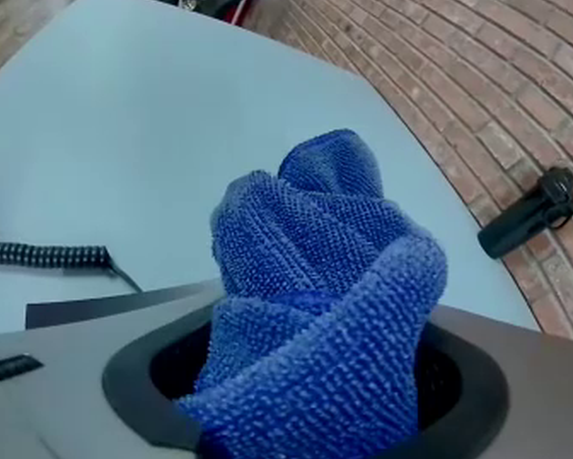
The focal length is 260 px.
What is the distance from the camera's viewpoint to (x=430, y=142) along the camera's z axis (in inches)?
22.34

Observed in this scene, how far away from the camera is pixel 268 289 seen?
79 mm

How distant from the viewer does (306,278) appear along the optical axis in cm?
7.9

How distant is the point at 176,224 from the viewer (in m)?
0.20

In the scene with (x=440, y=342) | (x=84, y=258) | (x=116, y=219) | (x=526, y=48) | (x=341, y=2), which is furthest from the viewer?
(x=341, y=2)

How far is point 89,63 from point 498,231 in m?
0.70

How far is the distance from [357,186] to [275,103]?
33.0 cm

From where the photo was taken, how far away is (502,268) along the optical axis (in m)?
0.43

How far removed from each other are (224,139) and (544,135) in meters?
0.58

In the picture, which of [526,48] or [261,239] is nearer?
[261,239]

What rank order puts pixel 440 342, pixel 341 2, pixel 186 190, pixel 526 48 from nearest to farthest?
pixel 440 342
pixel 186 190
pixel 526 48
pixel 341 2

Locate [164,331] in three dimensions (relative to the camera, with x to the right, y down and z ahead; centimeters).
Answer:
(-3.7, 3.3, 7.9)

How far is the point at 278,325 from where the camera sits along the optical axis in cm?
7.2

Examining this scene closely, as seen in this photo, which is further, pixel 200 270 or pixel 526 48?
pixel 526 48

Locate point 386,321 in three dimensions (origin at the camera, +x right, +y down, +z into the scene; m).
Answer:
(0.025, 0.025, 0.065)

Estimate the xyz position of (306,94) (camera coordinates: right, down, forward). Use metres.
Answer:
(0.034, -0.250, 0.436)

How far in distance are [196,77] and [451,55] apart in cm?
61.4

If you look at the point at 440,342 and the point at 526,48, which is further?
the point at 526,48

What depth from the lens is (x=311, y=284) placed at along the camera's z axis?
7.8cm

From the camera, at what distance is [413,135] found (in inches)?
23.80

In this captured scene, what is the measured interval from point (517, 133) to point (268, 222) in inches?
23.44

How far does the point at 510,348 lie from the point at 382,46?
886mm

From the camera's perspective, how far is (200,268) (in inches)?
7.73
